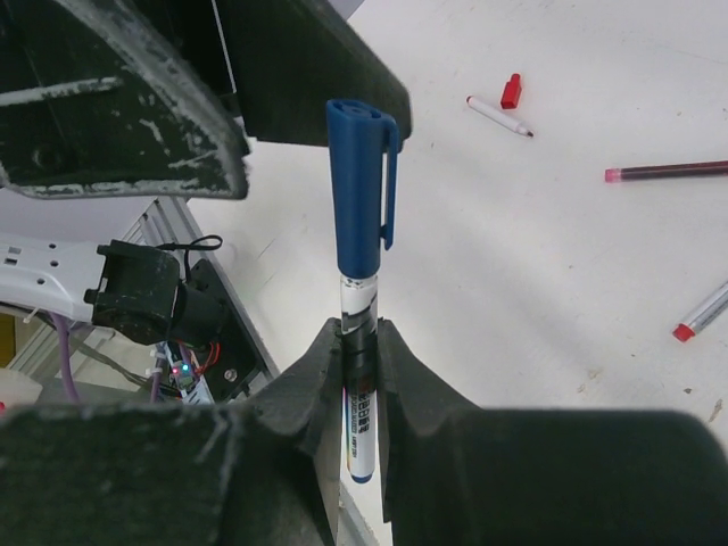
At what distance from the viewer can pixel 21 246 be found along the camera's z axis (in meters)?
0.375

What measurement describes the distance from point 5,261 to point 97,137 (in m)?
0.347

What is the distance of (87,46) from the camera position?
9.3 cm

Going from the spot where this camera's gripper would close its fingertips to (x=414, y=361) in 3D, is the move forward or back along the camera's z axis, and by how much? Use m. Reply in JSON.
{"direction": "back", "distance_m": 0.046}

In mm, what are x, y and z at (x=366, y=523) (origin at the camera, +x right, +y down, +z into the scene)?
(1, 194, 344)

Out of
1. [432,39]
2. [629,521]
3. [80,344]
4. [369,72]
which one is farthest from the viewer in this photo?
[80,344]

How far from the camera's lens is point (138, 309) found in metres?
0.402

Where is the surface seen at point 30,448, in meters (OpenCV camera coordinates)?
(-0.025, 0.013, 0.032)

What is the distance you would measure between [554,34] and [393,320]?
320 mm

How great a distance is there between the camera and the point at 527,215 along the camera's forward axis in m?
0.372

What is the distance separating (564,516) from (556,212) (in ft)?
1.199

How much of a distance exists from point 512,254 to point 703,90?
0.187m

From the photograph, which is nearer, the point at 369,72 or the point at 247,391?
the point at 369,72

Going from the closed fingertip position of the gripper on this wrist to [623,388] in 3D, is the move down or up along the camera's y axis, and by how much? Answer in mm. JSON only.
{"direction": "down", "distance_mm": 57}

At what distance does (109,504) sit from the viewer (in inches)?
1.18

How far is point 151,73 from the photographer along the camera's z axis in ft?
0.274

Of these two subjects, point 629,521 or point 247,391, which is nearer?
point 629,521

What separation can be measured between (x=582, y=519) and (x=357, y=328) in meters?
0.095

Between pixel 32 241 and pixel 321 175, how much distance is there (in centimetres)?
29.3

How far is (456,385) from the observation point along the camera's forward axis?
0.349 m

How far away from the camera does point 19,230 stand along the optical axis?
2.093 feet

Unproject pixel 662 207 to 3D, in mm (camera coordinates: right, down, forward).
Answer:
(216, -50, 319)

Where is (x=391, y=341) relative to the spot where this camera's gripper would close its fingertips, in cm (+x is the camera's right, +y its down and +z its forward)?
(0.8, 0.0, -3.2)

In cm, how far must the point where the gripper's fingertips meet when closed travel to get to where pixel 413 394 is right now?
6.7

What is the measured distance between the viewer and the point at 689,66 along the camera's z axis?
34.8cm

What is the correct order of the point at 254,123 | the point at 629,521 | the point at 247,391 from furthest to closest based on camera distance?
1. the point at 247,391
2. the point at 254,123
3. the point at 629,521

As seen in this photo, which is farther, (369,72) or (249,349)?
(249,349)
